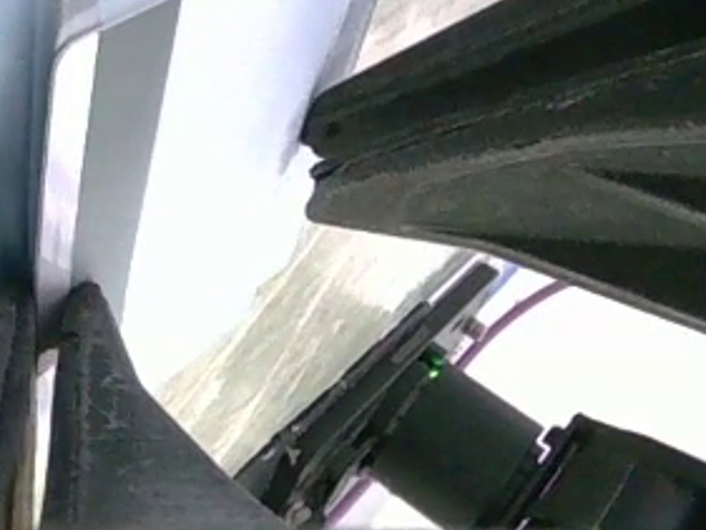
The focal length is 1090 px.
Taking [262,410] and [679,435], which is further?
[679,435]

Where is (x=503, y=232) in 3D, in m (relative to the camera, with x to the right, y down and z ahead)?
(0.022, -0.005, 0.175)

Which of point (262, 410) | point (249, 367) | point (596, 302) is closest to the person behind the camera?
point (249, 367)

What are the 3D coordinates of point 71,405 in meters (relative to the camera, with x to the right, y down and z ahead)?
(-0.026, 0.013, 0.098)

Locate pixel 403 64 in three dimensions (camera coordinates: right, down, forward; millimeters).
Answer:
(7, -30, 165)

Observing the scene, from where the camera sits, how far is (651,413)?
79.8 cm

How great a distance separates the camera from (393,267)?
0.392 m

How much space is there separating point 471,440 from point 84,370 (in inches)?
15.27

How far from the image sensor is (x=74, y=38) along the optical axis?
0.112 meters

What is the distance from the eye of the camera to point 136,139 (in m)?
0.133

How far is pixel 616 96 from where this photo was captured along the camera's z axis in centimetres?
14.9

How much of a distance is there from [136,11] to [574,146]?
0.206 ft

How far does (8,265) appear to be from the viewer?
13.1cm

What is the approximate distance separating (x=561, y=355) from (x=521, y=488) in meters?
0.346

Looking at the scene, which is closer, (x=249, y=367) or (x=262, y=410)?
(x=249, y=367)

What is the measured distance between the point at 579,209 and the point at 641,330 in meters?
0.629

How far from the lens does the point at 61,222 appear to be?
0.425ft

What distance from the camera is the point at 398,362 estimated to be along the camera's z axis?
1.586 feet

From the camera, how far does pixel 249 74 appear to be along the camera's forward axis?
0.149 metres

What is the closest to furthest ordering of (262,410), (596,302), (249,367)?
(249,367) < (262,410) < (596,302)

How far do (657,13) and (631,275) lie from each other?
1.70 inches
